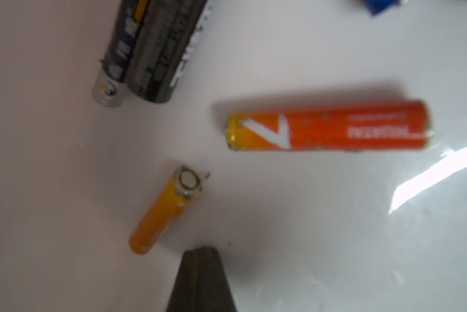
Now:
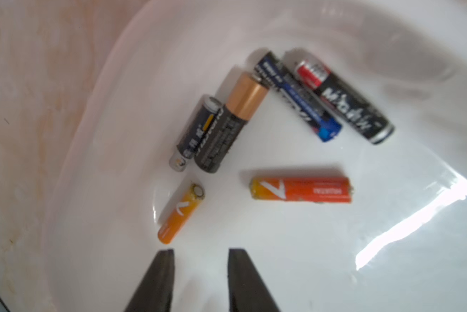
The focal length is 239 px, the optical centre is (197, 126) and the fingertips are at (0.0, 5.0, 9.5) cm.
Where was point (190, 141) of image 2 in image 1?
[117, 47]
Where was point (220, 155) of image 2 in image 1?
[168, 64]
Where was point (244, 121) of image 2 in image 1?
out of view
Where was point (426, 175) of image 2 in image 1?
out of view
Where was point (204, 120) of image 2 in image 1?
out of view
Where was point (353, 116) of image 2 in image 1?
out of view
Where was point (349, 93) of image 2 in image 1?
out of view
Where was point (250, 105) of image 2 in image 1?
out of view
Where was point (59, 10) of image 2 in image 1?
out of view
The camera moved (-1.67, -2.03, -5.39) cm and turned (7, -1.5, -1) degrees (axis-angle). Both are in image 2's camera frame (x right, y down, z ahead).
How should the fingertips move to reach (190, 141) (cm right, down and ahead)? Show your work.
Same point in image 1: (117, 47)
Lens distortion: small
Corrected for the turn = (117, 47) rotated by (-7, 1.5, 1) degrees = (127, 78)
Parallax in x = 127 - 190 = -63 px
Pixels from centre = 127 - 197 = -70 px
Depth = (focal length · move right - pixels from centre · move ahead) / parallax = (239 · (-1.67) - (-70) · (-5.39)) / (-63) = (-399.13 - 377.3) / (-63) = -776.43 / (-63) = 12.3 cm
Right of the camera = (x - centre x) · depth / focal length = (190 - 197) · 12.3 / 239 = -0.4 cm
Down from the camera = (y - centre y) · depth / focal length = (141 - 126) · 12.3 / 239 = 0.8 cm
From the fingertips = (right, down, depth) - fingertips = (-0.4, 0.8, 12.3) - (0.0, 5.0, 9.5) = (-0.4, -4.2, 2.8) cm
If I closed now, would that point be between the fingertips? no
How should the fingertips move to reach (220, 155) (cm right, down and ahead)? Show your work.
Same point in image 1: (168, 64)
Lens distortion: small
Corrected for the turn = (168, 64) rotated by (-7, 1.5, 1) degrees = (176, 94)
Parallax in y = 94 - 155 = -61 px
Pixels from centre = 94 - 126 = -32 px
Depth = (focal length · move down - pixels from centre · move ahead) / parallax = (239 · (-2.03) - (-32) · (-5.39)) / (-61) = (-485.17 - 172.48) / (-61) = -657.65 / (-61) = 10.8 cm
Right of the camera = (x - centre x) · depth / focal length = (220 - 197) · 10.8 / 239 = 1.0 cm
Down from the camera = (y - centre y) · depth / focal length = (155 - 126) · 10.8 / 239 = 1.3 cm
From the fingertips = (right, down, depth) - fingertips = (1.0, 1.3, 10.8) - (0.0, 5.0, 9.5) = (1.0, -3.7, 1.3) cm
If I closed now, would that point be between the fingertips? no
